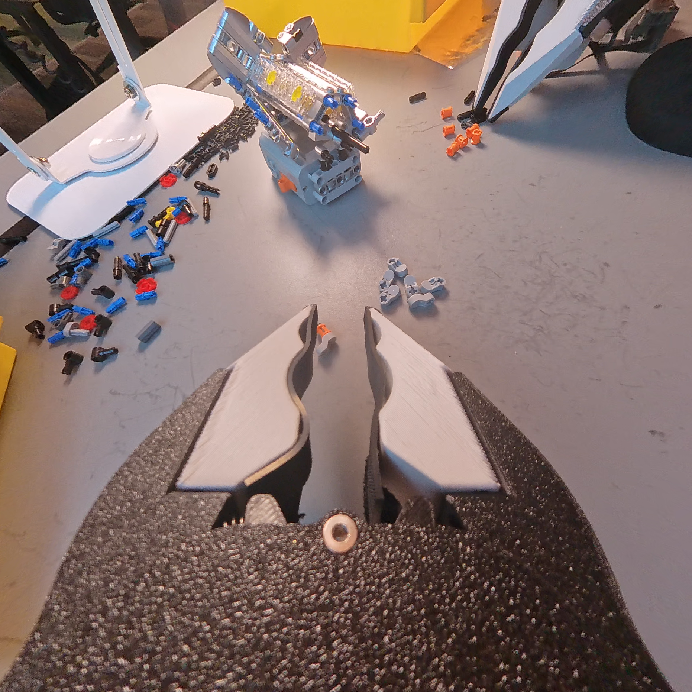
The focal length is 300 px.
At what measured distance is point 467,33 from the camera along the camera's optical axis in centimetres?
31.7

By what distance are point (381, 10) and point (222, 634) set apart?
1.476 feet

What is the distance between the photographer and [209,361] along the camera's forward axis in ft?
0.642

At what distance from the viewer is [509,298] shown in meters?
0.182

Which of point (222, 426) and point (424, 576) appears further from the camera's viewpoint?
point (222, 426)

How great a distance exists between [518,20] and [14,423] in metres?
0.443

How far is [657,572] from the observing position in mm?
121

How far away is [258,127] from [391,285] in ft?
0.797

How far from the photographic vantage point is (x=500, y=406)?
15.7 cm

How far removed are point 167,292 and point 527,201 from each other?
27.2 centimetres

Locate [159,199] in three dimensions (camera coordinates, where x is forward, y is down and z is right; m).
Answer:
(0.278, -0.136, -0.174)

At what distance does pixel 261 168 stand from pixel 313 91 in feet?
0.343

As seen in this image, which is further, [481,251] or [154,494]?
[481,251]

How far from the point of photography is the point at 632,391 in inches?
5.90

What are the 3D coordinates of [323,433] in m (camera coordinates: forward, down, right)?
(0.165, 0.048, -0.013)

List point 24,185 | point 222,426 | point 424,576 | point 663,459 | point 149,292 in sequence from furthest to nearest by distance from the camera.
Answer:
point 24,185 → point 149,292 → point 663,459 → point 222,426 → point 424,576

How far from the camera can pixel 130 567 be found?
5.1 centimetres

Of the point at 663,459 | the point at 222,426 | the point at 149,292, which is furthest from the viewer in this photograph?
the point at 149,292

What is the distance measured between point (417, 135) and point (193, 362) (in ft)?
0.856

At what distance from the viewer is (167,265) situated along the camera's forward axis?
0.239m

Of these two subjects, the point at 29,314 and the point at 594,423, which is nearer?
the point at 594,423

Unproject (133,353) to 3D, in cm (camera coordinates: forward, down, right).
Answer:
(20.8, 0.5, -14.7)

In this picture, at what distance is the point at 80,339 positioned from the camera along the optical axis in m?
0.220
